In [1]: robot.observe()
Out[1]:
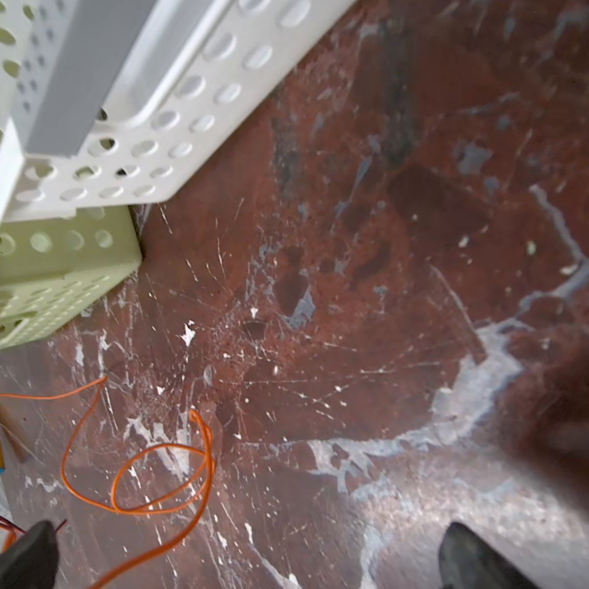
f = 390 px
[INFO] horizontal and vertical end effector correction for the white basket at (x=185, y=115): Left 2 cm, up 9 cm
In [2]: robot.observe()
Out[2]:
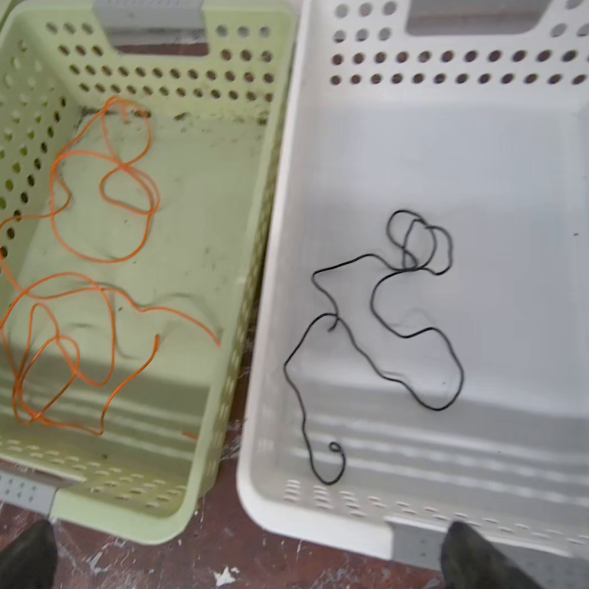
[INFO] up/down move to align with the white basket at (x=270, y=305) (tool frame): Up 1 cm
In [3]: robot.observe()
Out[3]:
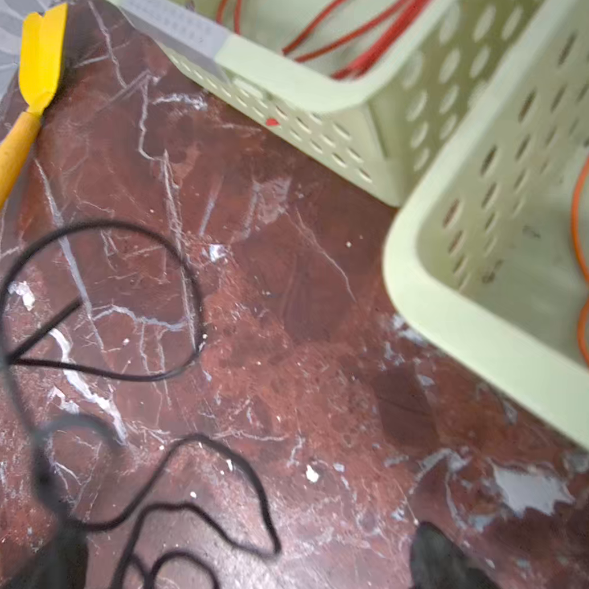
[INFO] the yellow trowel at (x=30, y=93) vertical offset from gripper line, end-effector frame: Up 10 cm
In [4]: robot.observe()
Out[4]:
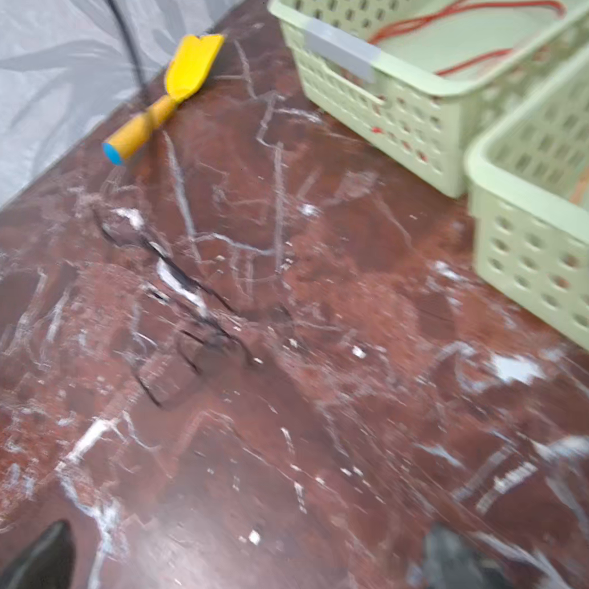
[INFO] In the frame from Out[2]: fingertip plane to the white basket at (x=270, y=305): 11 cm
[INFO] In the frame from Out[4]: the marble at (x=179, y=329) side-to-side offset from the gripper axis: Left 5 cm
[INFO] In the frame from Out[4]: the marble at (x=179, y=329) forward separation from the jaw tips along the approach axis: 20 cm
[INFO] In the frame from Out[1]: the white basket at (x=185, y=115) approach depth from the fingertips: 8 cm
